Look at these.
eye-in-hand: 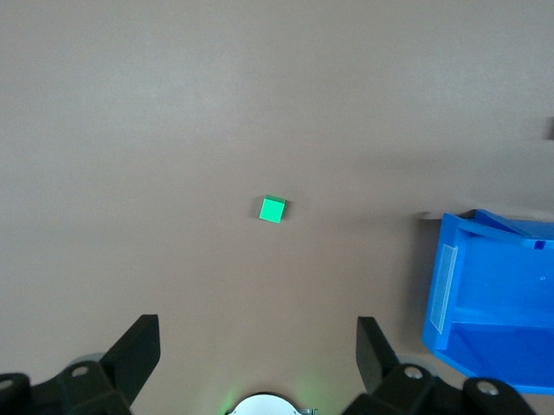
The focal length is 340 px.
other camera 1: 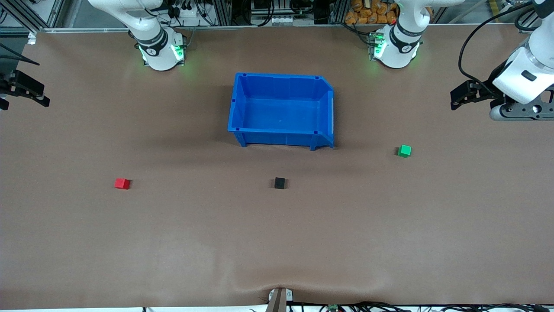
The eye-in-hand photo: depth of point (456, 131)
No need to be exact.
54 cm.
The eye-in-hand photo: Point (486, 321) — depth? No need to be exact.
62 cm.
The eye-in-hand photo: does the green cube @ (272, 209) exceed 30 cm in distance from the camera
Yes.
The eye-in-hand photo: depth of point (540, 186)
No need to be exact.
55 cm.
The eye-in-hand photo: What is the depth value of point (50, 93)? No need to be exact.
56 cm.
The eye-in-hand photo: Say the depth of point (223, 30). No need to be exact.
52 cm.
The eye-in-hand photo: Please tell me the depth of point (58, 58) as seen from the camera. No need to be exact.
55 cm.
